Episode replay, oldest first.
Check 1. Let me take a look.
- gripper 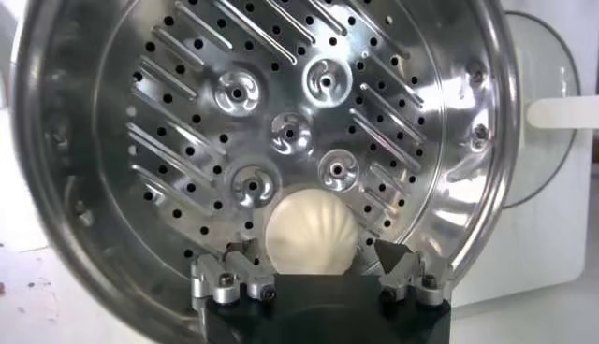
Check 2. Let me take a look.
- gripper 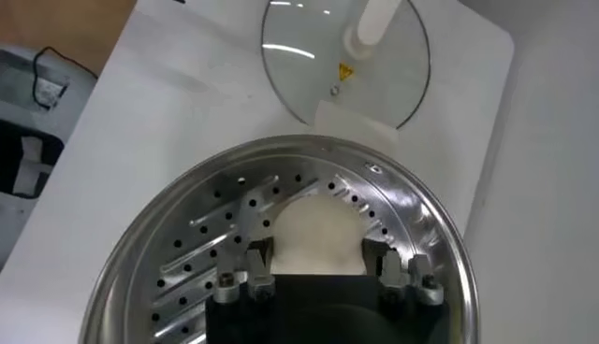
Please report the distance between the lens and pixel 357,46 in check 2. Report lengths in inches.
17.8
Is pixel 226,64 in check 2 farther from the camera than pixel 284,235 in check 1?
Yes.
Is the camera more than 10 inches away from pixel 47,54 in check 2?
Yes.
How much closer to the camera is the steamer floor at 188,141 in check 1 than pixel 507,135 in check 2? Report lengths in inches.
12.8
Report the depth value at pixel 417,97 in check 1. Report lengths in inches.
10.8
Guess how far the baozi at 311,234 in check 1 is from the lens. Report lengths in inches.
9.1
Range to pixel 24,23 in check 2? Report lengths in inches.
37.8
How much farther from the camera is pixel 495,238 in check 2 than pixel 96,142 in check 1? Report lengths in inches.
11.6
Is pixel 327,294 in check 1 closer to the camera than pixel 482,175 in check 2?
Yes.
